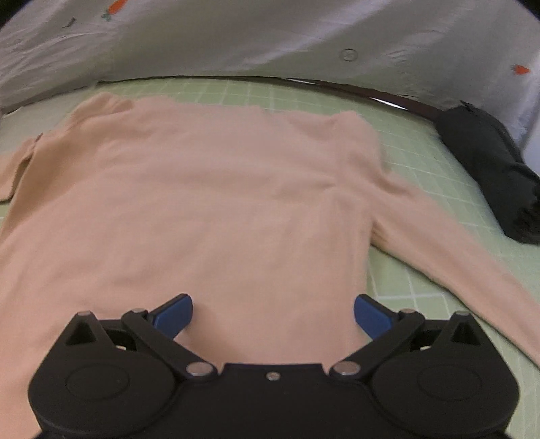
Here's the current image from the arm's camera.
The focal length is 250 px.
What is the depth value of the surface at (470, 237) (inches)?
9.7 in
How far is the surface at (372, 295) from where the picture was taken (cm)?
18.2 cm
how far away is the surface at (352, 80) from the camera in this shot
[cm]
38.2 cm
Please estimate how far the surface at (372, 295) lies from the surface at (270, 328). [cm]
8.4 cm
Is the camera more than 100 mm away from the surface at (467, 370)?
No
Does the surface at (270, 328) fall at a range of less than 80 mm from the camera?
No
